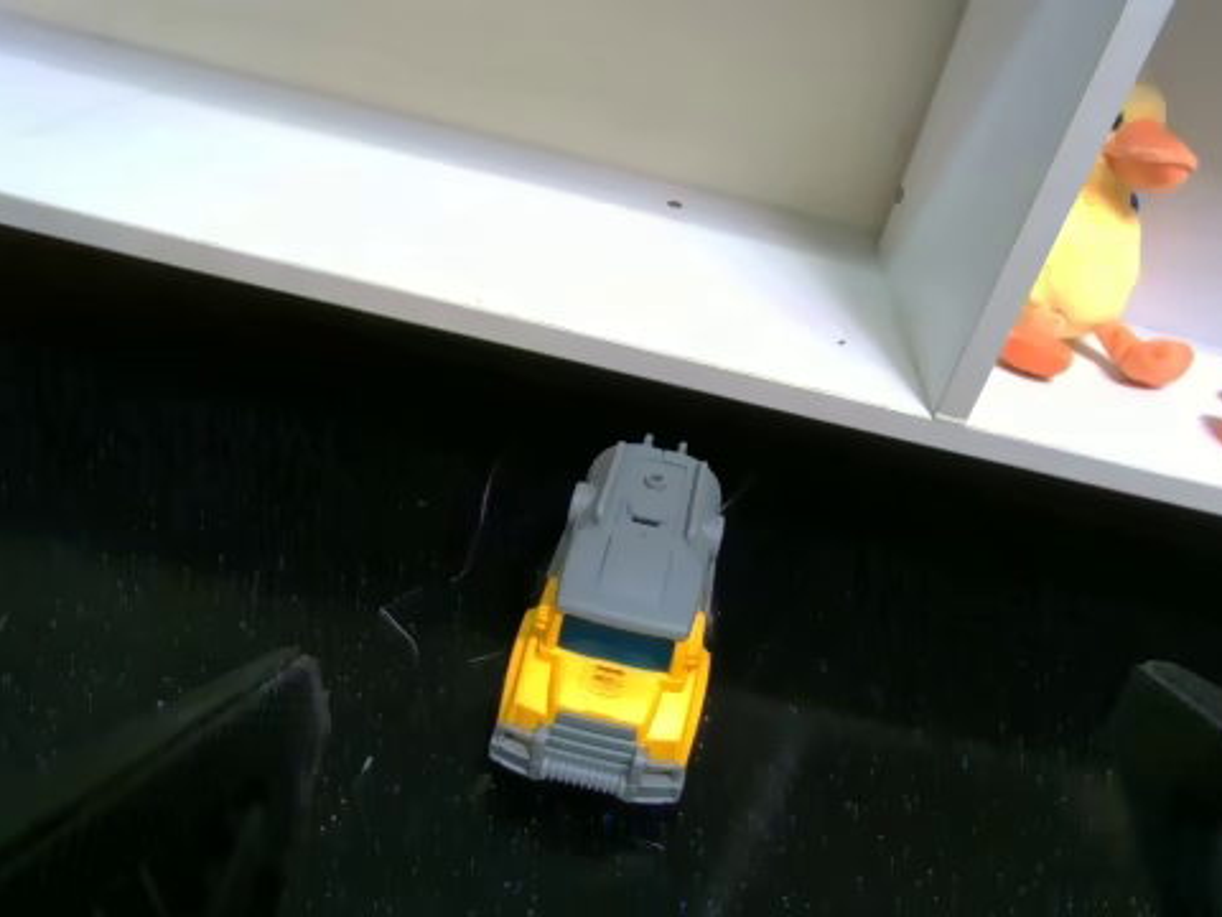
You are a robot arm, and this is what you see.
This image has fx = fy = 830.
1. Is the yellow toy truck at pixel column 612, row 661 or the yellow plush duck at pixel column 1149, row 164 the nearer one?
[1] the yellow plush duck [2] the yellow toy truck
[2] the yellow toy truck
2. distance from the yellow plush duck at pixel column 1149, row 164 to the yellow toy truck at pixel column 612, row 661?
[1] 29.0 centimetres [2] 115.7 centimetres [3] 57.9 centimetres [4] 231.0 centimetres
[1] 29.0 centimetres
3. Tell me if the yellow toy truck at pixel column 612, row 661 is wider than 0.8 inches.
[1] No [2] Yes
[2] Yes
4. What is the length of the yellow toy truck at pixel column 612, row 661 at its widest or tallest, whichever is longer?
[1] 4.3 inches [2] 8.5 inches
[1] 4.3 inches
